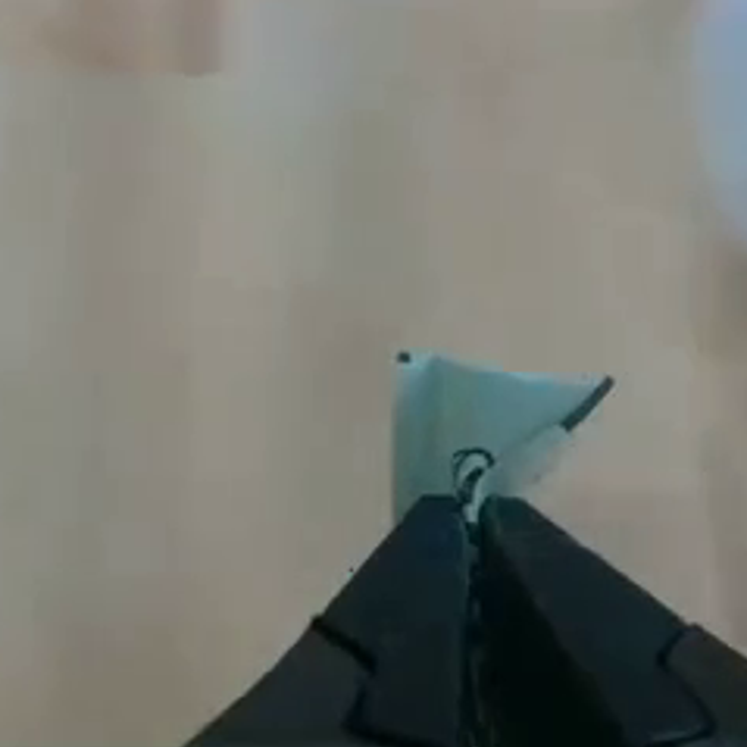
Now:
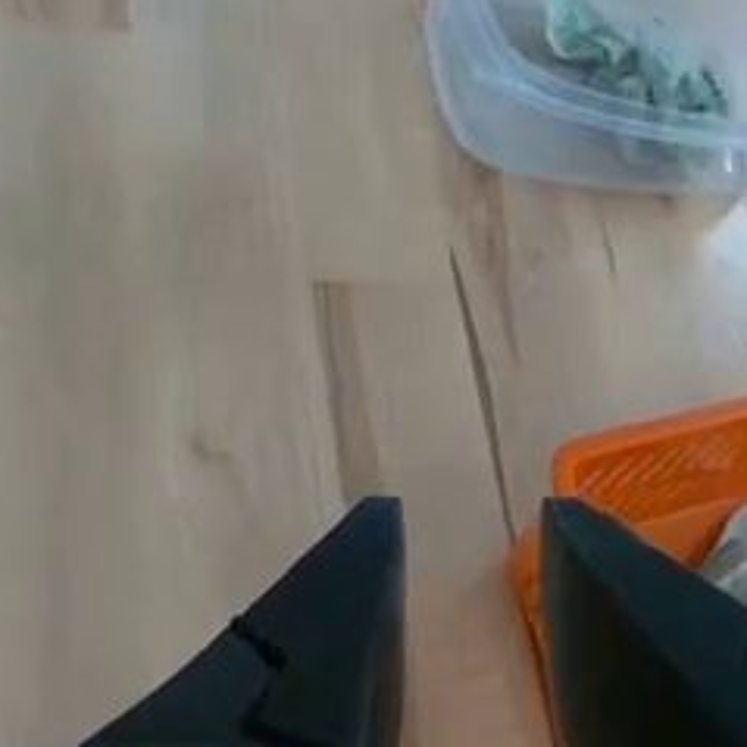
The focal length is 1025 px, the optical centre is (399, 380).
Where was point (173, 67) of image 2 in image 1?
[288, 131]
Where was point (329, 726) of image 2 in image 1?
on the gripper
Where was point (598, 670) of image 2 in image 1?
on the gripper
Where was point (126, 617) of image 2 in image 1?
out of view
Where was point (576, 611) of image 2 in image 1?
on the gripper
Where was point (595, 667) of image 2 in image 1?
on the gripper
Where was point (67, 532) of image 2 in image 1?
out of view
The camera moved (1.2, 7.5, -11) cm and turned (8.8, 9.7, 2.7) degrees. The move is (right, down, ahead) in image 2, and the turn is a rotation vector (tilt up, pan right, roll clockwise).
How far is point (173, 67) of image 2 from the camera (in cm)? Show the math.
Same point in image 1: (288, 131)
Lens distortion: small
With the camera's turn undone = (288, 131) rotated by (-8.8, -9.7, -2.7) degrees = (104, 297)
Shift in y = 297 - 67 = 230 px
Pixels from centre = 297 - 380 = -83 px
Depth = (focal length × move down - pixels from centre × move ahead) / shift = (1025 × 7.5 - (-83) × (-11)) / 230 = (7687.5 - 913) / 230 = 6774.5 / 230 = 29.5 cm
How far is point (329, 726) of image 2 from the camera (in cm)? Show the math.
Same point in image 1: it moves with the camera, so can't triangulate
Estimated depth ≈ 6.1 cm
